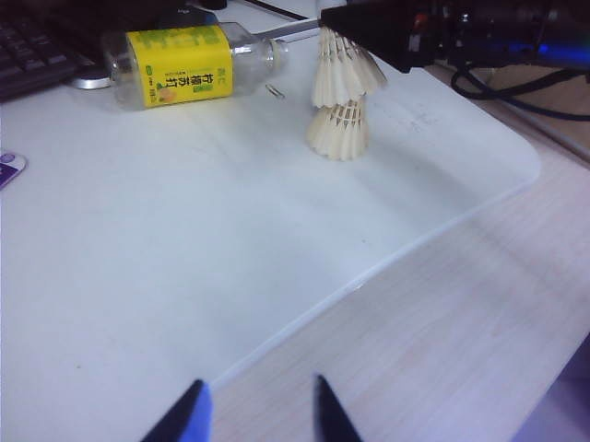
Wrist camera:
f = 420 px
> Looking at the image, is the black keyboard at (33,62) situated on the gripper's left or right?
Left.
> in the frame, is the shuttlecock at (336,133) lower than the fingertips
No.
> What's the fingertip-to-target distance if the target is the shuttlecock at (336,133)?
309 mm.
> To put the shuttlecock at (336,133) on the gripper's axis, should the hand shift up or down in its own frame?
Down.
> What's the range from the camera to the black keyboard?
367 mm.
